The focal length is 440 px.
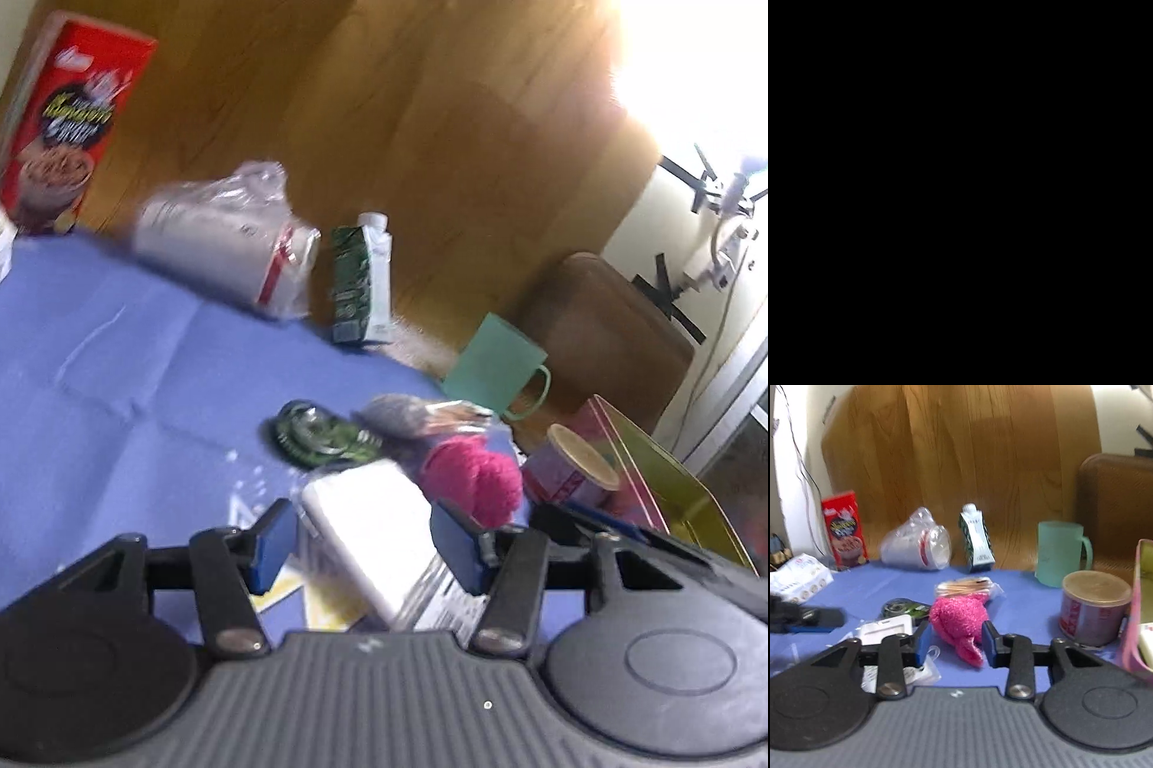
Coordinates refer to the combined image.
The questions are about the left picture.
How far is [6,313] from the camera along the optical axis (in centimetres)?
18.0

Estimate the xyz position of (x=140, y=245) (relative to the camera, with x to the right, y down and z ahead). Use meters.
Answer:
(-0.202, -0.118, 0.313)

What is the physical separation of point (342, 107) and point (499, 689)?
0.455m

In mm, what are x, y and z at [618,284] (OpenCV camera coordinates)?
(309, -132, 506)

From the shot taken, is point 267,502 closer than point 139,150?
Yes

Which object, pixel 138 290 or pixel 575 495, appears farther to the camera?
pixel 575 495

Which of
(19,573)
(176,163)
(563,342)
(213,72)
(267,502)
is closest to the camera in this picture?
(19,573)

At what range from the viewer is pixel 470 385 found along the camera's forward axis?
1.465 feet

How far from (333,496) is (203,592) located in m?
0.132

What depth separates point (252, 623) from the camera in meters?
0.061

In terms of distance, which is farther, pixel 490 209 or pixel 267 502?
pixel 490 209

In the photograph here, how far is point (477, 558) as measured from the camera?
0.312ft

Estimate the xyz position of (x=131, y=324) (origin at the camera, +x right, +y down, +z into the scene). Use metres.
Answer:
(-0.162, -0.040, 0.247)

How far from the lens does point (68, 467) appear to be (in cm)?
14.5

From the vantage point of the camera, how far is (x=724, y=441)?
2.082 ft

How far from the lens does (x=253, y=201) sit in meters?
0.352

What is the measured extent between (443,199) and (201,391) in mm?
331

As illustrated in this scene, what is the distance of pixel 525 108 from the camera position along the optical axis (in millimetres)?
389

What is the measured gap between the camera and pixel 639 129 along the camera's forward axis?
0.406 meters

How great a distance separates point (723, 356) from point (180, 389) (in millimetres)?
854

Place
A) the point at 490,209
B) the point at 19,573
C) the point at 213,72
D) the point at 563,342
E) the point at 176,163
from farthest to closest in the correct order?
the point at 563,342
the point at 490,209
the point at 176,163
the point at 213,72
the point at 19,573

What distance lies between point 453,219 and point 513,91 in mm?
166
